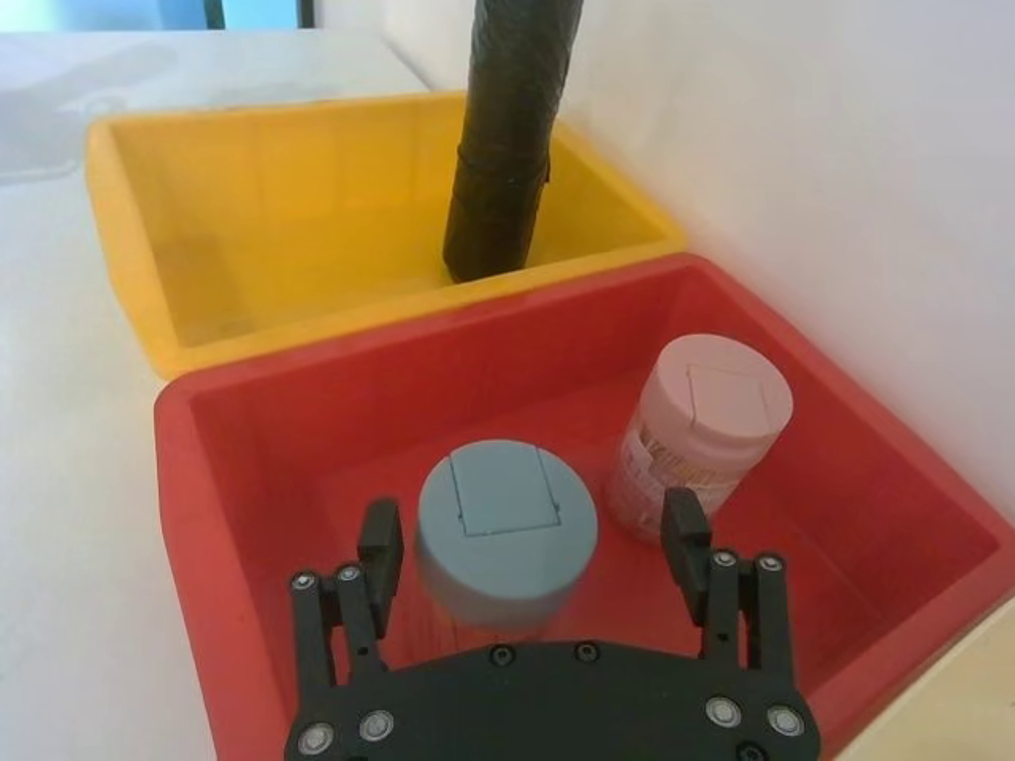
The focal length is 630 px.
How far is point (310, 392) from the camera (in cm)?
21.9
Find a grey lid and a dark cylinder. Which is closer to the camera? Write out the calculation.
Grey lid: pixel (505, 530), depth ≈ 16.6 cm
Dark cylinder: pixel (524, 38), depth ≈ 25.3 cm
Comparison: 16.6 < 25.3
Closer to the camera: grey lid
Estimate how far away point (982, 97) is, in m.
0.20
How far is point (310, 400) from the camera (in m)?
0.22
